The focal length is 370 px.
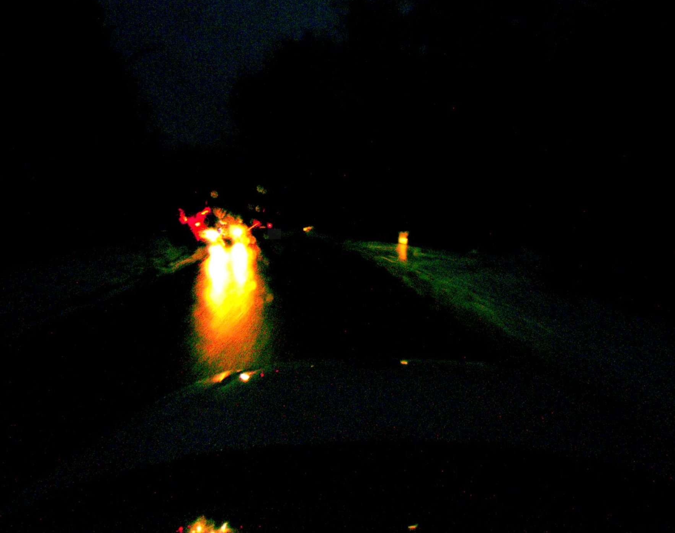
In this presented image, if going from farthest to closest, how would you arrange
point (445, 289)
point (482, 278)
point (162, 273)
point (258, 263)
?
1. point (258, 263)
2. point (162, 273)
3. point (482, 278)
4. point (445, 289)

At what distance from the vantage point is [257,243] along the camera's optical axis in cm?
2914

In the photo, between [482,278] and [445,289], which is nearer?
[445,289]

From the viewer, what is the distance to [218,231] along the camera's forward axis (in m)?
26.7

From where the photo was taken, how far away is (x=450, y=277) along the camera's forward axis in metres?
9.31

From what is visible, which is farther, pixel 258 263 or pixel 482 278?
pixel 258 263

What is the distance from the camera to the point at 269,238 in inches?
1154

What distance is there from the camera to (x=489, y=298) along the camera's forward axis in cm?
733

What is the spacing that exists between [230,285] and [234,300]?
188 cm

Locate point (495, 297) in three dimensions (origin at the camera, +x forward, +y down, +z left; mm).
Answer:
(7808, 650, -3360)

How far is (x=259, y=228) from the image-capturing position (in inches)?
1143

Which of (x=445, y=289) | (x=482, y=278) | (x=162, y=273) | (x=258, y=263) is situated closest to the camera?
(x=445, y=289)

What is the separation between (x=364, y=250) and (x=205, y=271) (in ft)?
21.3

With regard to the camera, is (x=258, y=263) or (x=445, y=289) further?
(x=258, y=263)

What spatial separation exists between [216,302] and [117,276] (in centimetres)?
622

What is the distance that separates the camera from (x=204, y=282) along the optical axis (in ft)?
34.4

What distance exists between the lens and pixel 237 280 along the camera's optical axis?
1043 centimetres

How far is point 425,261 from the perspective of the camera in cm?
1305

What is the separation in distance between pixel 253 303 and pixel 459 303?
12.6ft

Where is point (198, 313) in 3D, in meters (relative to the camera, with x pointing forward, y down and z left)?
(6.98, 0.80, 2.44)

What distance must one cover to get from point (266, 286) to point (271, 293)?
3.68ft

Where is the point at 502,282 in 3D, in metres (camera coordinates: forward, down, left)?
(10.21, 0.45, -4.62)

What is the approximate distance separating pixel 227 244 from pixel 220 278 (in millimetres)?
16674
